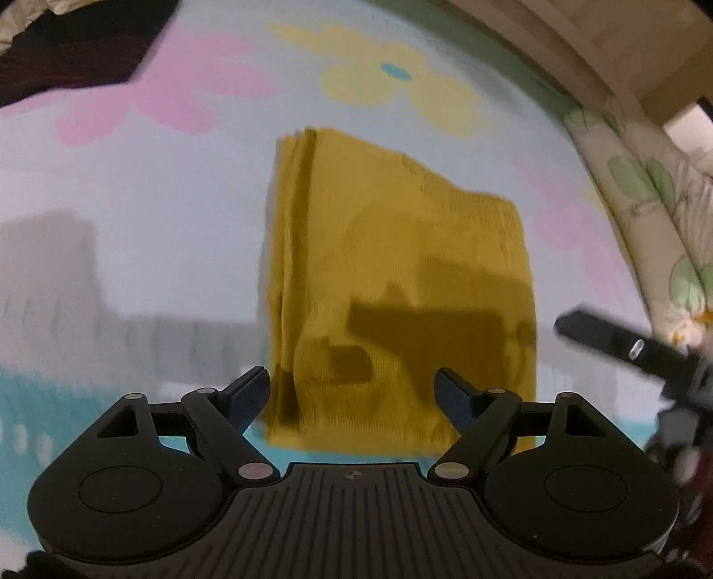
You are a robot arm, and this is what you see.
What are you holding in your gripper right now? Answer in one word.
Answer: Nothing
Give me the range from the camera to the spot at pixel <533, 149>. I need it in inches. Roughly is fine. Answer in JSON.
Answer: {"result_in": 18}
Distance of the folded mustard-yellow knit garment at <396, 285> from the lens? I need it in inches. Roughly is fine. Answer in JSON.
Answer: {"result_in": 9}
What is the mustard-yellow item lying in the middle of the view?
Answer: A folded piece of fabric
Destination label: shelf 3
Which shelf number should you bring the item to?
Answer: The item should go to shelf 3.
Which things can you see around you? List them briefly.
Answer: Yellow folded cloth, flower-patterned table surface, dark item, leaf-patterned cushion
From the camera, how far is the spot at pixel <522, 167>? I need it in inches. Roughly is fine. Answer in JSON.
Answer: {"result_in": 16}
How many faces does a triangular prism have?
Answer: Five faces
